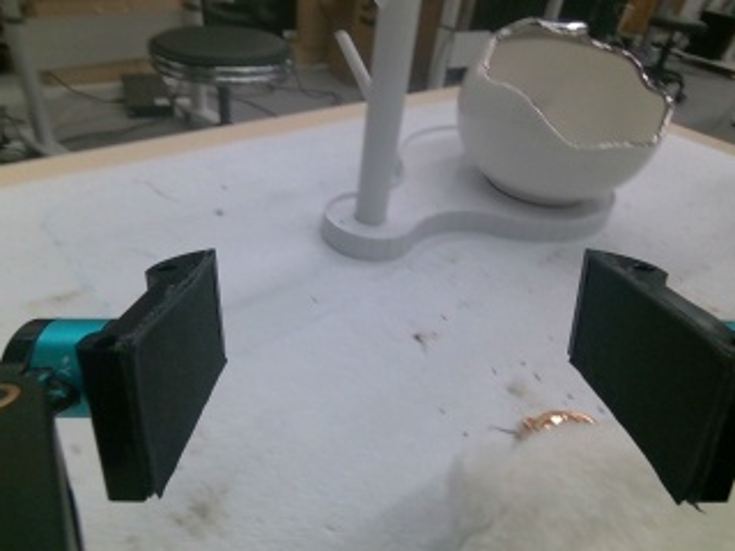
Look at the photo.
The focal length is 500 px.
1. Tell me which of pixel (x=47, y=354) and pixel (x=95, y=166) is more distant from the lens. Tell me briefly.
Pixel (x=95, y=166) lies farther out.
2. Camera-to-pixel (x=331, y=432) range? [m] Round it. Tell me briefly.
It's roughly 0.20 meters from the lens.
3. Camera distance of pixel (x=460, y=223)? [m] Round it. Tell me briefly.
It's 0.33 meters away.
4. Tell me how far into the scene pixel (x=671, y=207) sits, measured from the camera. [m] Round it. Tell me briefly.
I'd say 0.41 meters.
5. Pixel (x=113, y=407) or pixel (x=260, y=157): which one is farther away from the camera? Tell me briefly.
pixel (x=260, y=157)
